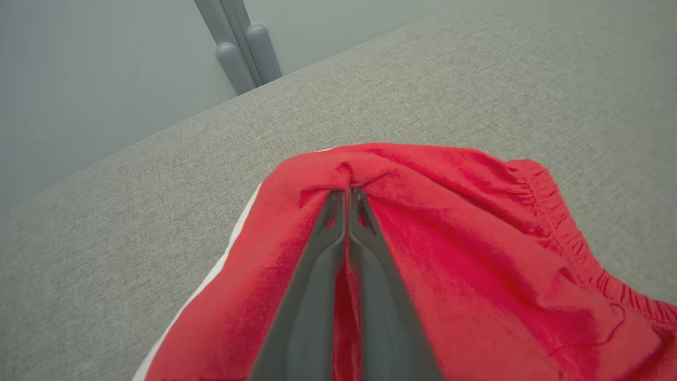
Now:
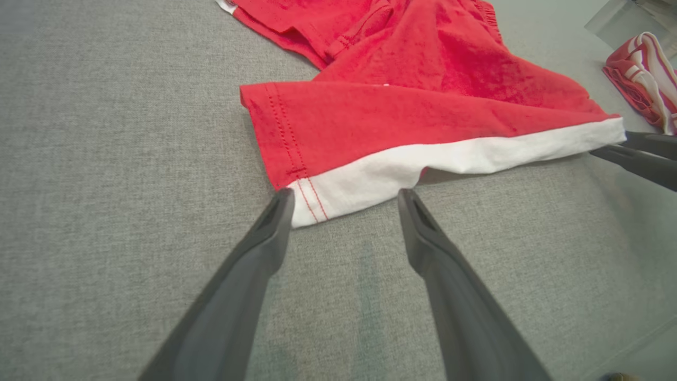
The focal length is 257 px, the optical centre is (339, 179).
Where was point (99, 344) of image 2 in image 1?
out of view
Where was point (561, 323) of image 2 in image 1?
out of view
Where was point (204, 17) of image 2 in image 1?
out of view
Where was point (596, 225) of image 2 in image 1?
out of view
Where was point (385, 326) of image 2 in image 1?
out of view
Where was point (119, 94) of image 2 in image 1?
out of view
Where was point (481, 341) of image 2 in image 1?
on the gripper
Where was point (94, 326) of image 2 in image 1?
out of view
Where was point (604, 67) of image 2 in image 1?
out of view
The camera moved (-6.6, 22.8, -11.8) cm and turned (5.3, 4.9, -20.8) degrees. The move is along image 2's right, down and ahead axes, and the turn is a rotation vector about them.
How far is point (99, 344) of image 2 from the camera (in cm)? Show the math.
In image 1: out of view, so can't triangulate
Depth ≈ 9.6 cm
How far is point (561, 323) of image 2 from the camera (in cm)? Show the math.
In image 1: out of view, so can't triangulate
Depth ≈ 15.5 cm
